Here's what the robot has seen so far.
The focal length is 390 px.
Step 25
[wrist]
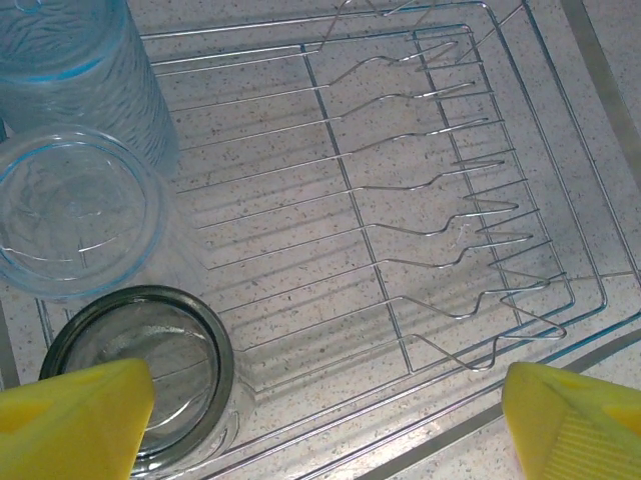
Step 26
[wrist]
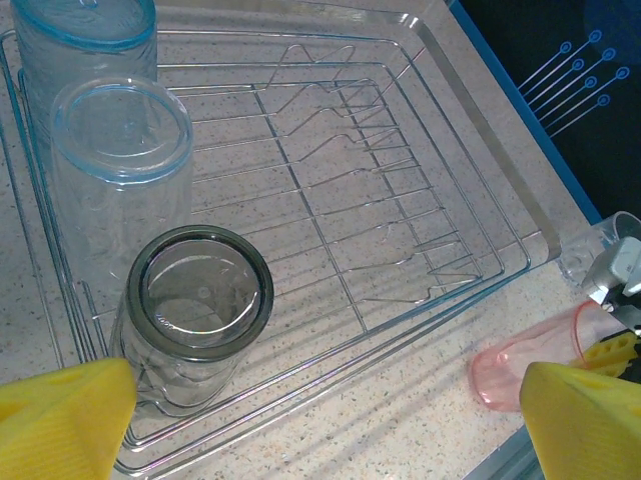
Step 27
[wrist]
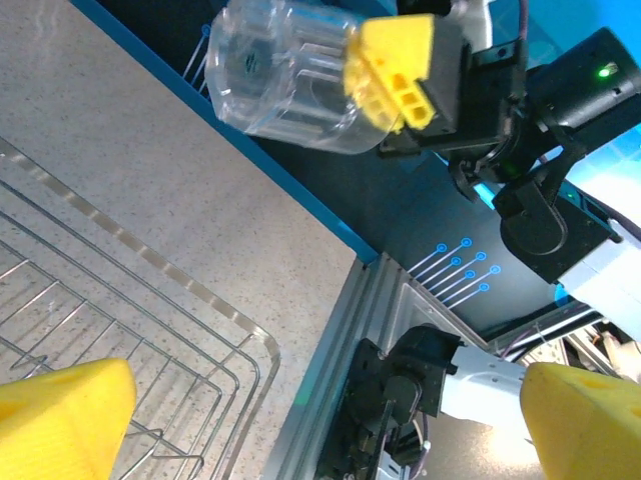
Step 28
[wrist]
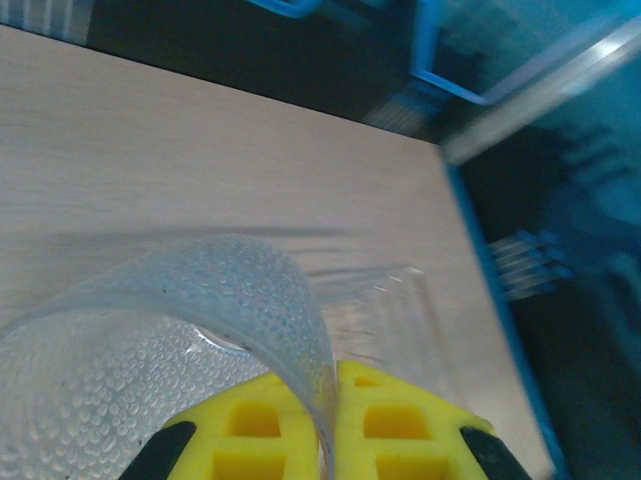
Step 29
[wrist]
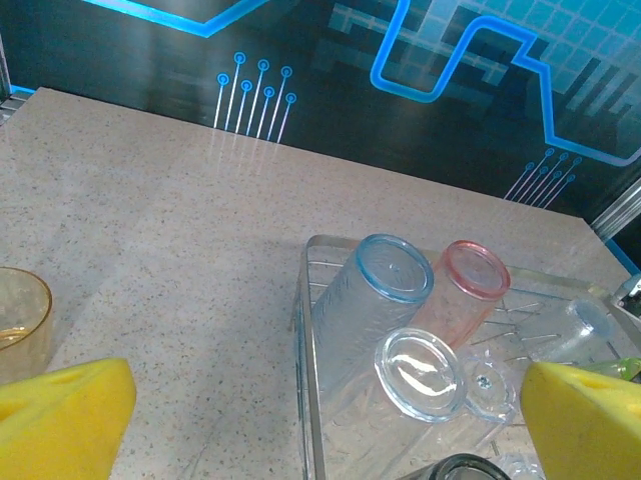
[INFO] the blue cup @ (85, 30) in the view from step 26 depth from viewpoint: 0.19 metres
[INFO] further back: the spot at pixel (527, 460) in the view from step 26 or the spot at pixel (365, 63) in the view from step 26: the spot at pixel (365, 63) in the view from step 26
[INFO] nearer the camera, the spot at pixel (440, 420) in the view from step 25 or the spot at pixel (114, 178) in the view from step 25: the spot at pixel (114, 178) in the view from step 25
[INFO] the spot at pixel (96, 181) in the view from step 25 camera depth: 0.14 metres
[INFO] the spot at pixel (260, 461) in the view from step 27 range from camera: 0.38 metres
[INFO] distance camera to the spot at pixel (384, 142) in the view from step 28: 0.80 metres
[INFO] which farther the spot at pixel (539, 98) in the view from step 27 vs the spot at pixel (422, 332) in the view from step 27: the spot at pixel (422, 332) in the view from step 27
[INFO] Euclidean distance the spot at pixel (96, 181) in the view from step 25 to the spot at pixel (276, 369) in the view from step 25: 0.20 metres
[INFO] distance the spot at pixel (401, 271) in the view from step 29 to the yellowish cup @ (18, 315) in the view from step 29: 0.31 metres
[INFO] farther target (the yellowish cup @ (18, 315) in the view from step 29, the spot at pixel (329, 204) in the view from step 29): the spot at pixel (329, 204) in the view from step 29
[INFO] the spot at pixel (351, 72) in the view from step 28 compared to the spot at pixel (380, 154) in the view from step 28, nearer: the spot at pixel (351, 72) in the view from step 28
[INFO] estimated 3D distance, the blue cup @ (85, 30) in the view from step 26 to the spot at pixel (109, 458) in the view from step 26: 0.20 metres
